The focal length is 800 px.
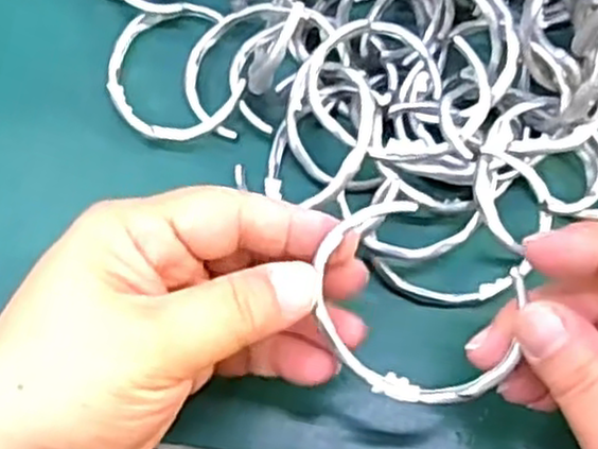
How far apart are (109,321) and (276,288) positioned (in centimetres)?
4.8

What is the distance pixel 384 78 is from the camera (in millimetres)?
333

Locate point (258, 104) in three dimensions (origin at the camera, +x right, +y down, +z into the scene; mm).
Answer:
(-17, -50, 333)

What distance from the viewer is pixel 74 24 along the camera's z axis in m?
0.347

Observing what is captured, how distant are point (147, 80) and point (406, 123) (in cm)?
11.1

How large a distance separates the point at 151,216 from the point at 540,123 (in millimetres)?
162

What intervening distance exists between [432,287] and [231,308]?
0.109 m

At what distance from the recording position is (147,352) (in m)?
0.213

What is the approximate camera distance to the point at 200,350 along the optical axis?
22.1cm

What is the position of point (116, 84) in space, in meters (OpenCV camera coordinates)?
(-0.076, -0.058, 0.332)

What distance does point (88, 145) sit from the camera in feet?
1.069

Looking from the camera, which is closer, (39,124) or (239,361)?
(239,361)

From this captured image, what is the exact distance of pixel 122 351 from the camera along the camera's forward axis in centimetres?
21.2

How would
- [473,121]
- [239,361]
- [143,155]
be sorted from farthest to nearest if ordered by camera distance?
[143,155] > [473,121] > [239,361]

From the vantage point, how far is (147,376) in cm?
21.2

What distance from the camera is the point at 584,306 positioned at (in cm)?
23.9

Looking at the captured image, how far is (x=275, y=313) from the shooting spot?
230mm

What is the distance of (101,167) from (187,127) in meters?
0.038

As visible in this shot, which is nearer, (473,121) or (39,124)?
(473,121)

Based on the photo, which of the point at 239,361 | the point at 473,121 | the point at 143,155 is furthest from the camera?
the point at 143,155

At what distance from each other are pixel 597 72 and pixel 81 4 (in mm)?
216

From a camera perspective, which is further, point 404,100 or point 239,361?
point 404,100

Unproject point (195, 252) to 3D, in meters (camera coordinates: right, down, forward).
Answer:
(-0.031, 0.008, 0.241)
